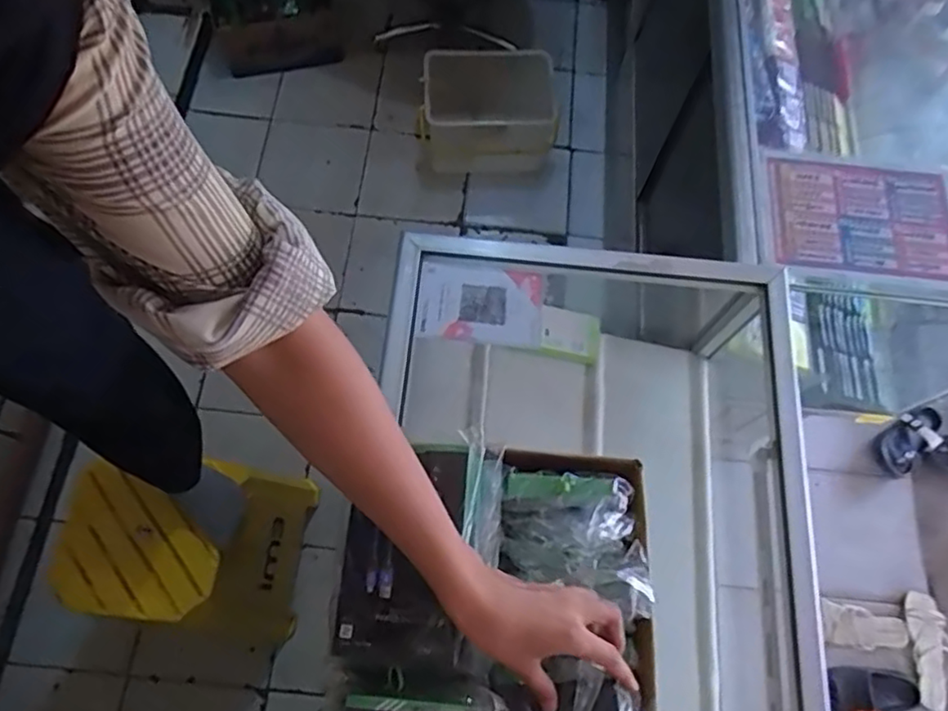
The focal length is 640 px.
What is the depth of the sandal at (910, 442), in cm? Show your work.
Edge pixels: (872, 444), (947, 443)
True span ~ 18.7 cm
Apparent span = sqrt((947 - 872)**2 + (444 - 443)**2) = 75 px
Distance from the camera = focal length * true span / apparent span = 640 * 18.7 / 75 = 159.6 cm
